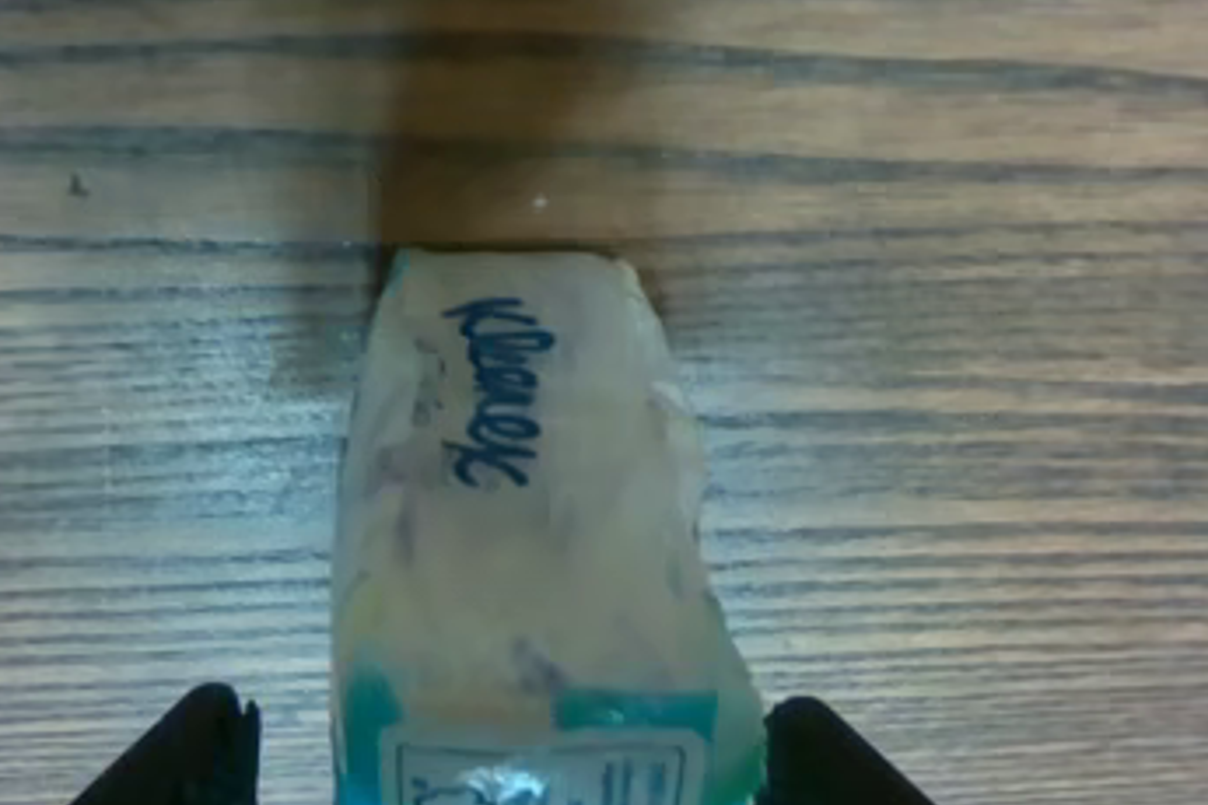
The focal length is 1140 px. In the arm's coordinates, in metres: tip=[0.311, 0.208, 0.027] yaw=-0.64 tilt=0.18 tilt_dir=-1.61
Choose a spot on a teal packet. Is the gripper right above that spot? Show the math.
Teal packet: at (544, 705)
Going straight down, the gripper lands at: (508, 491)
Offset right in the image ≈ -0.001 m
Offset up in the image ≈ 0.022 m, after correcting for the viewing angle (in raw pixels, the point is below the landing spot)
Image right, in the arm's axes = (cos(yaw), sin(yaw)) = (cos(-0.64), sin(-0.64)) = (0.802, -0.597)
Image up, in the arm's axes = (-sin(yaw), cos(yaw)) = (0.597, 0.802)
Move = offset right * image right + offset up * image up = -0.001 * (0.802, -0.597) + 0.022 * (0.597, 0.802) = (0.012, 0.018) m
Goal = tip + move = (0.311, 0.208) + (0.012, 0.018) = (0.323, 0.226) m
Length of the move = sqrt(0.012^2 + 0.018^2) = 0.022 m
Lined up (within 0.02 m)? 0.022 >= 0.02, so no
